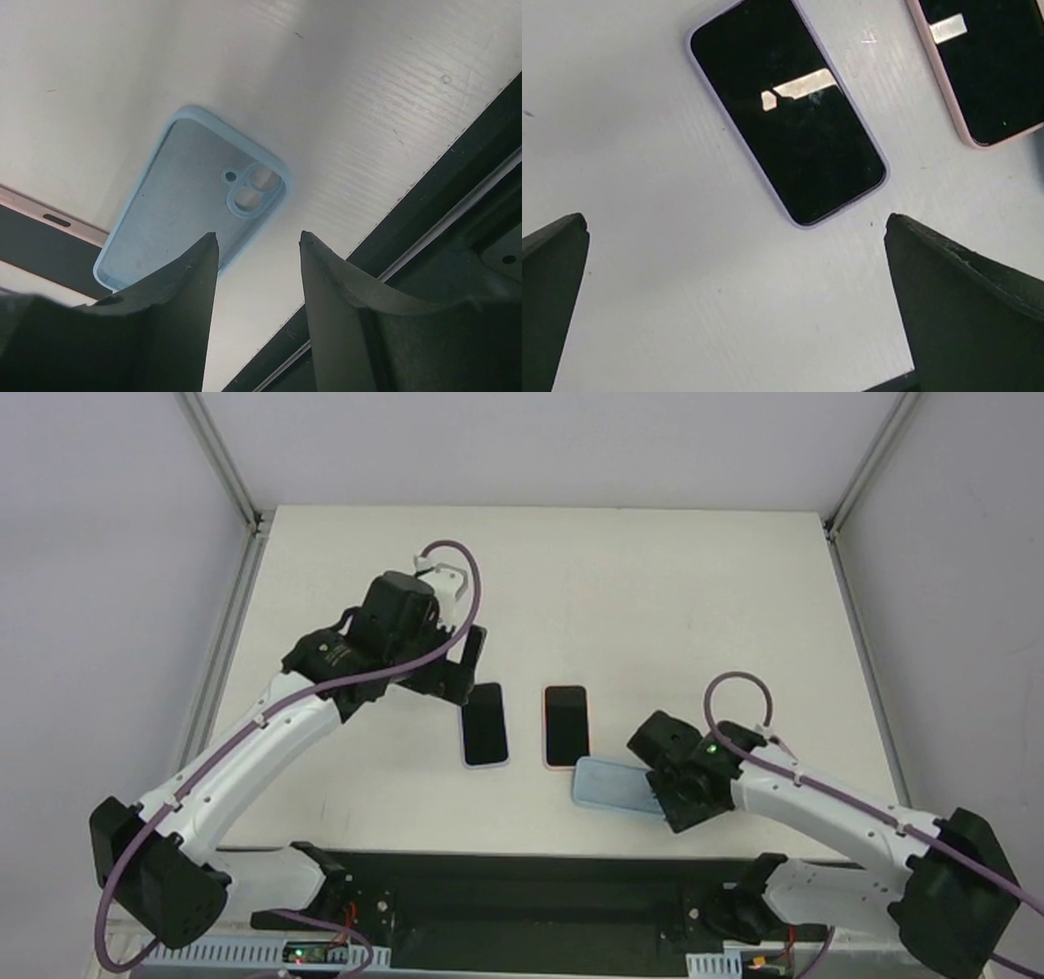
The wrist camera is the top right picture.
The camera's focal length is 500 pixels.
Give me the depth of the lavender-edged phone @ (789, 104).
a) 68.7 cm b) 31.6 cm
-> b
In the actual world, point (936, 98) is how far from the pink-edged phone @ (976, 18)?
a) 9.7 cm b) 5.5 cm
-> b
Less than 60 cm from the camera: is that where point (843, 119) is?
a) Yes b) No
-> a
From where this photo was taken, how far away is point (1020, 61)?
a) 62.3 cm b) 32.7 cm
-> b
what depth is the pink-edged phone @ (976, 18) at
a) 8.1 cm b) 16.1 cm c) 31.9 cm
-> c
Distance of point (682, 356) from the lens?
a) 63.4 cm b) 35.1 cm c) 10.8 cm d) 19.5 cm
-> b
